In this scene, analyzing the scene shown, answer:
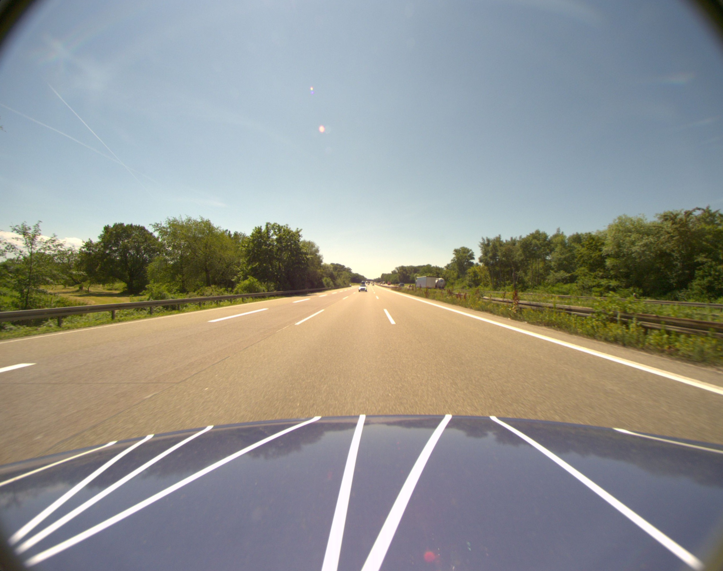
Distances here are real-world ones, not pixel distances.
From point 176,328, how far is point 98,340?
225cm

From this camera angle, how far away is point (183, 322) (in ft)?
37.7

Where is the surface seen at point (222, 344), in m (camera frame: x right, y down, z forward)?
(-4.00, 1.60, 7.23)

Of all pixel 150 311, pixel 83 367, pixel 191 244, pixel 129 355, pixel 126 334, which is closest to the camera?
pixel 83 367

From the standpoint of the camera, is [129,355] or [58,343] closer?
[129,355]

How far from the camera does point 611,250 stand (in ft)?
100

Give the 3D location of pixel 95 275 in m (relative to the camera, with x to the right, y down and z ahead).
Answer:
(-66.63, -3.22, 63.29)

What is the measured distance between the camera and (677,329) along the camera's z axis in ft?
17.4

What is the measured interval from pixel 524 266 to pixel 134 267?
326ft

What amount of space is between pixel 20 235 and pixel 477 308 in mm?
35617

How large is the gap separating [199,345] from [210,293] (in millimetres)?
18979

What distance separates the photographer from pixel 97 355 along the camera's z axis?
6.23 m

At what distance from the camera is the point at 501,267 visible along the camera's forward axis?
59568 mm

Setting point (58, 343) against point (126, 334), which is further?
point (126, 334)

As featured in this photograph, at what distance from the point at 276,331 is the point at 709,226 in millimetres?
37140

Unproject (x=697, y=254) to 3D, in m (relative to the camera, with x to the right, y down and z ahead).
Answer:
(31.43, -3.20, 23.85)

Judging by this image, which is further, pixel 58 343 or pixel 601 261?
pixel 601 261

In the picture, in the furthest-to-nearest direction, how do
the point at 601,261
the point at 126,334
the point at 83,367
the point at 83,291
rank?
the point at 83,291, the point at 601,261, the point at 126,334, the point at 83,367

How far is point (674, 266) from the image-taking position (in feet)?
84.5

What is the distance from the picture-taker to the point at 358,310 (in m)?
16.1

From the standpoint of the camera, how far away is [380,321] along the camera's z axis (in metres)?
11.1

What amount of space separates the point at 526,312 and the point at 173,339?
13089 mm

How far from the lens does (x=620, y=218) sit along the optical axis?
3019 centimetres
